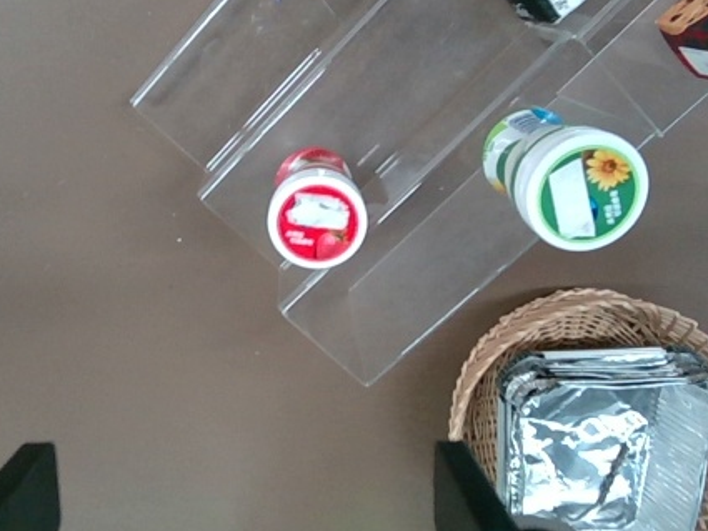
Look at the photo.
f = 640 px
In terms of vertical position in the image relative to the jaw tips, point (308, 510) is further down.
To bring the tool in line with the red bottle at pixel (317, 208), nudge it right.
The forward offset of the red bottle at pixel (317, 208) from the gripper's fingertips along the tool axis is 20 cm.
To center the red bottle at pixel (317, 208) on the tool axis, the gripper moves 2 cm to the right and 4 cm up.
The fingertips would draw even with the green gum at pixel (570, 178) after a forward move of 13 cm.
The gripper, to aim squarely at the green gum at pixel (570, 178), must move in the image up.
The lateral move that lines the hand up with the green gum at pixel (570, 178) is 13 cm to the right.
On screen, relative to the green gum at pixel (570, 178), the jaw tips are lower.
